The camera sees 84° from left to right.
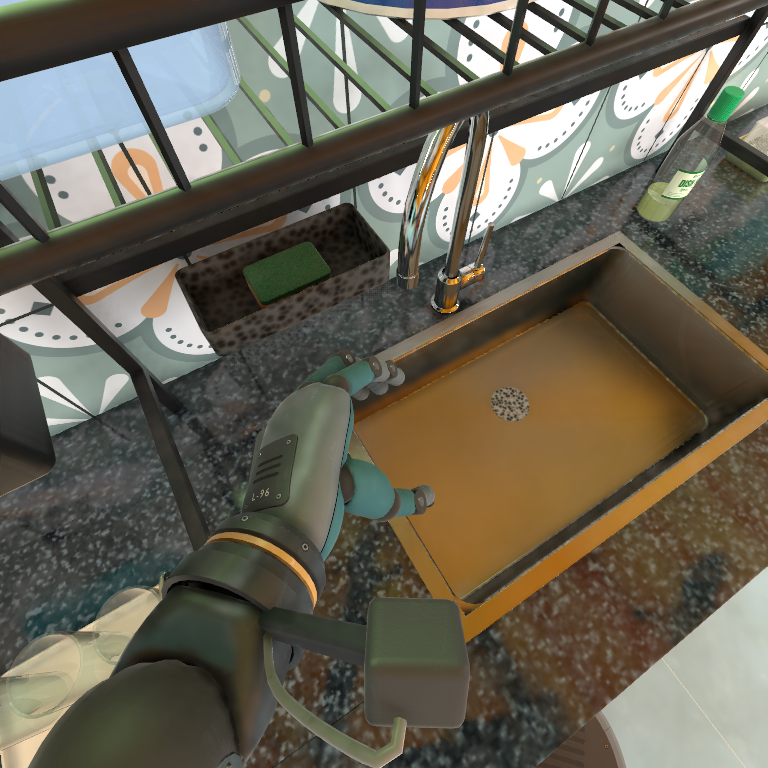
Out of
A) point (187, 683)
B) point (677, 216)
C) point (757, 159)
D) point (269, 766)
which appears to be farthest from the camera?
point (677, 216)

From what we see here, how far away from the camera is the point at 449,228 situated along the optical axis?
796 mm

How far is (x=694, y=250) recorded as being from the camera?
0.85 m

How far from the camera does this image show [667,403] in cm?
88.1

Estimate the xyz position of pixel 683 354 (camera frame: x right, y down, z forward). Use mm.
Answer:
(599, -59, 848)

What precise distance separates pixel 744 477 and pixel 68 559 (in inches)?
38.86

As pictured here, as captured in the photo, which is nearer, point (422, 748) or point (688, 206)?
point (422, 748)

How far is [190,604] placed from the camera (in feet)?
0.54

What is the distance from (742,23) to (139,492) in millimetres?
1238

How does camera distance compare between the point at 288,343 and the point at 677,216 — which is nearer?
the point at 288,343

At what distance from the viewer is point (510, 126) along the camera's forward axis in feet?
2.21

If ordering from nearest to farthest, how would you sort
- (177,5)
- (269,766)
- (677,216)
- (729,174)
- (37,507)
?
(177,5) → (269,766) → (37,507) → (677,216) → (729,174)

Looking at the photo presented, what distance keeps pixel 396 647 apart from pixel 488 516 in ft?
2.36

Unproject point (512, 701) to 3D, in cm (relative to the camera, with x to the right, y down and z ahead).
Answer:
(15.5, 38.4, 51.3)

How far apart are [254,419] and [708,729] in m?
1.51

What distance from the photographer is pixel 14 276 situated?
0.414 ft

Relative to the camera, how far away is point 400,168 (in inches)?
22.45

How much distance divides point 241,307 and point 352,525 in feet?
1.10

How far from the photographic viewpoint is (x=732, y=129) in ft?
3.41

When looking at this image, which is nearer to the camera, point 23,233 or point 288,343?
point 23,233

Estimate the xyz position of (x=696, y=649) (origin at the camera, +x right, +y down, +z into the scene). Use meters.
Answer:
(0.933, 0.793, 1.267)

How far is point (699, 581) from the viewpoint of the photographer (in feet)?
1.88

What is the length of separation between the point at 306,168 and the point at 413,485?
71.2 centimetres
